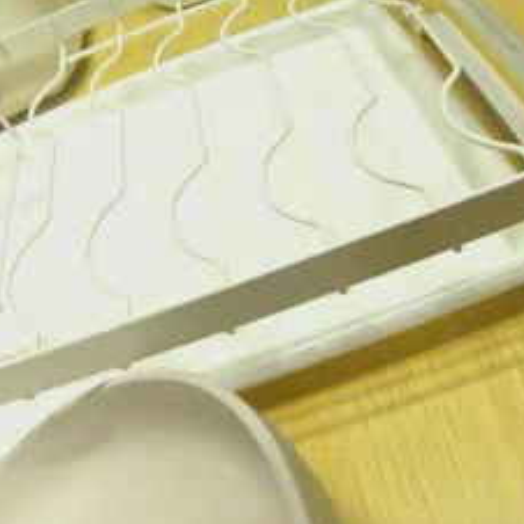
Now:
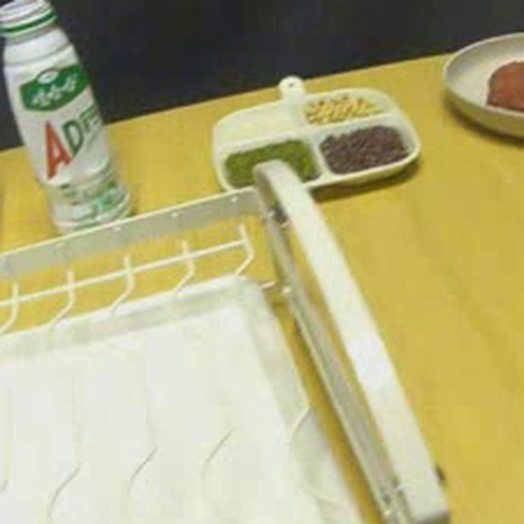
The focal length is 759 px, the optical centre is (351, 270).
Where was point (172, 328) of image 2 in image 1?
[290, 51]
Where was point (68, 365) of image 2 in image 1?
[184, 110]
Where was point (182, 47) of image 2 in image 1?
out of view
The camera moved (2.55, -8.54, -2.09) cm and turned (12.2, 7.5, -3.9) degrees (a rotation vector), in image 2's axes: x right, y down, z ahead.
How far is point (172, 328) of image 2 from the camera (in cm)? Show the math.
In image 1: (290, 51)
Lens distortion: too large to triangulate
Depth ≈ 43.7 cm
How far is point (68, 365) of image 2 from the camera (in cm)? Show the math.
In image 1: (184, 110)
Lens distortion: too large to triangulate
Depth ≈ 41.6 cm
